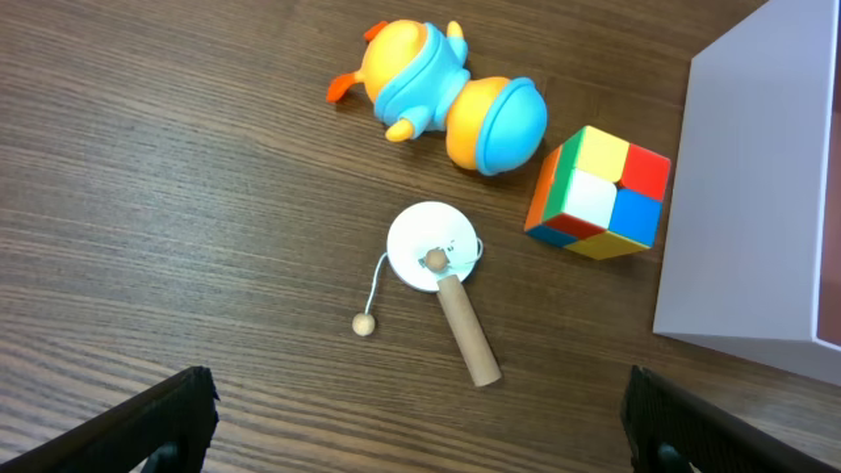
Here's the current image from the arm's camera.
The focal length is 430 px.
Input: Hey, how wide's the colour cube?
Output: 65 mm
